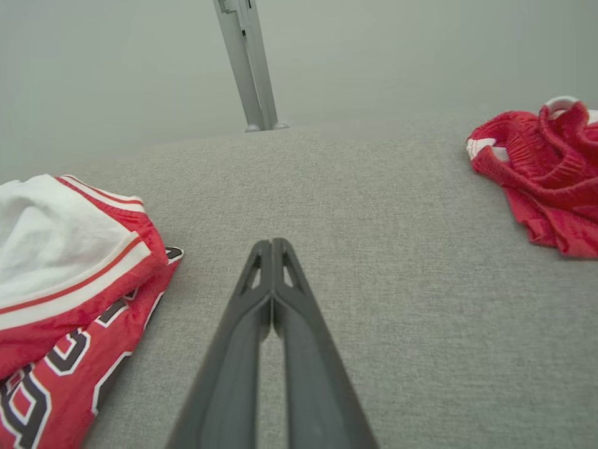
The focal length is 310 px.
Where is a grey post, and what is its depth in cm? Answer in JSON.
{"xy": [248, 63], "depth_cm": 62.8}
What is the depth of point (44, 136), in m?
0.863
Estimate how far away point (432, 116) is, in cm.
34.3
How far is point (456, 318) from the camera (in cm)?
17.3
